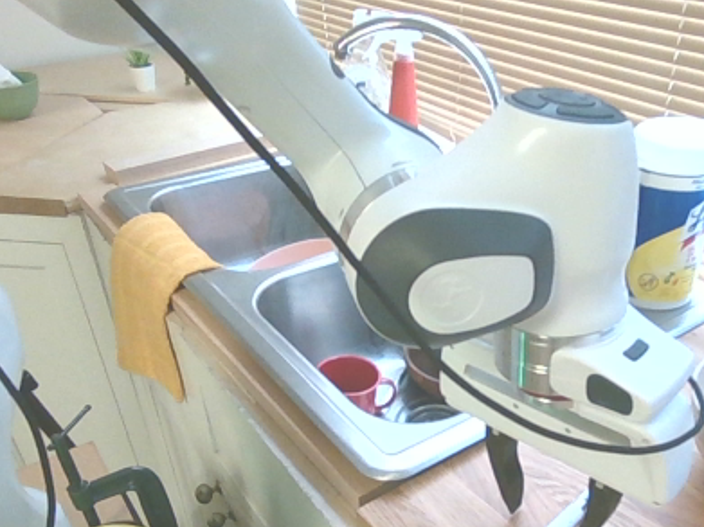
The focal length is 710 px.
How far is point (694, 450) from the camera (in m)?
0.47
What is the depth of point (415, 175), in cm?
38.5
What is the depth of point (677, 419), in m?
0.44
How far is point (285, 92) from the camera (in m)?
0.41
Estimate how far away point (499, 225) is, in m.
0.37
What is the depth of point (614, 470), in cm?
47.9
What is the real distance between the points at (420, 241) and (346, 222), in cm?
6.4
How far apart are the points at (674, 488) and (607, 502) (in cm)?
6.3
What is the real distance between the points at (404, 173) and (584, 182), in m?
0.10
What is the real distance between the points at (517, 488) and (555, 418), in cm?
12.8
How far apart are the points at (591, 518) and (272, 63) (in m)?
0.38
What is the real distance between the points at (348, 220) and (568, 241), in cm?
12.3
